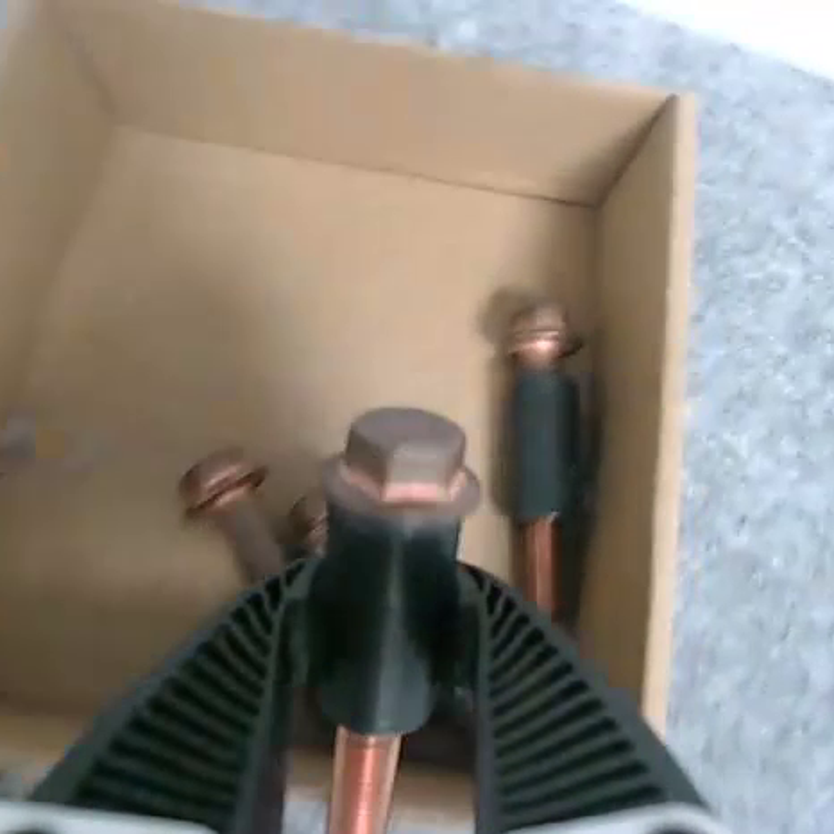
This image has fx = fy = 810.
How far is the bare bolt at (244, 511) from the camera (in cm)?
18.1
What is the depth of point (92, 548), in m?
0.19
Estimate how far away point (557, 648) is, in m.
0.10
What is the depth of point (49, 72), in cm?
18.1
